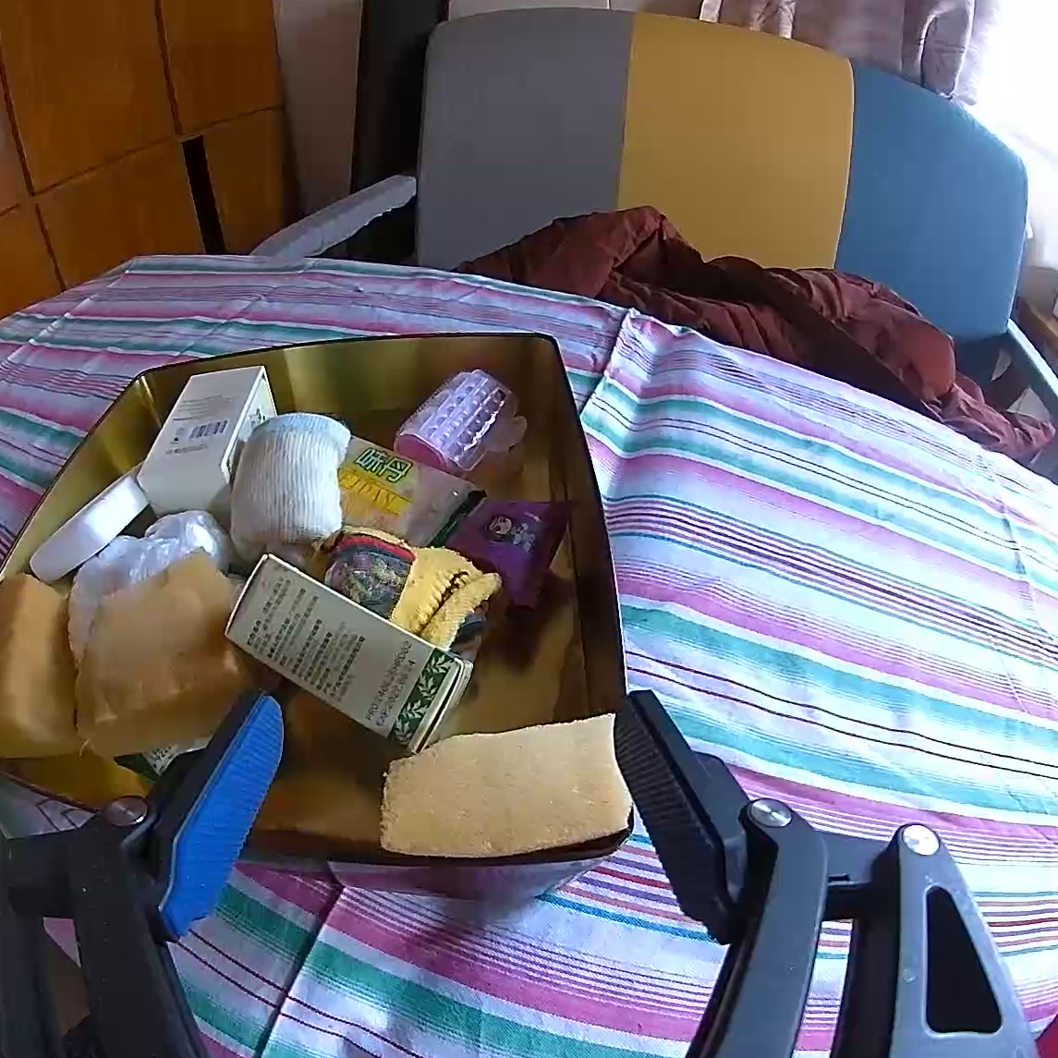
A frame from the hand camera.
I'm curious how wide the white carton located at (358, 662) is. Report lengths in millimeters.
approximately 30mm

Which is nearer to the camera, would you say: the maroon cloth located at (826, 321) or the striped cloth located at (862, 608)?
the striped cloth

